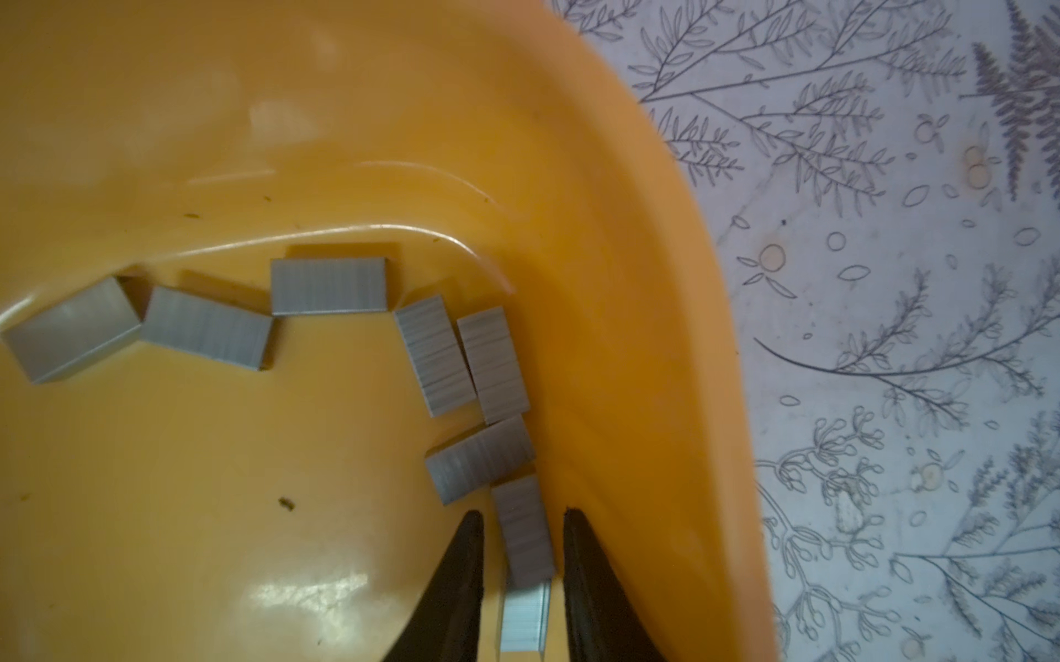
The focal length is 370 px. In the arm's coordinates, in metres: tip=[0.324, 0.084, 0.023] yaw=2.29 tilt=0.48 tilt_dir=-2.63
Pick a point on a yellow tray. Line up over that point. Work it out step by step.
Yellow tray: at (156, 191)
Where the gripper would land: (519, 532)
Error right in the image ≈ -0.081 m
Error up in the image ≈ 0.078 m
Image right, in the arm's axes = (cos(yaw), sin(yaw)) = (cos(2.29), sin(2.29)) = (-0.659, 0.752)
Image up, in the arm's axes = (-sin(yaw), cos(yaw)) = (-0.752, -0.659)
Move = error right · image right + error up · image up = -0.081 · (-0.659, 0.752) + 0.078 · (-0.752, -0.659) = (-0.005, -0.112) m
New position = tip + move = (0.324, 0.084) + (-0.005, -0.112) = (0.319, -0.028) m
Distance to move = √((-0.005)² + (-0.112)²) = 0.112 m
Already lined up (within 0.02 m)? 0.112 ≥ 0.02, so no
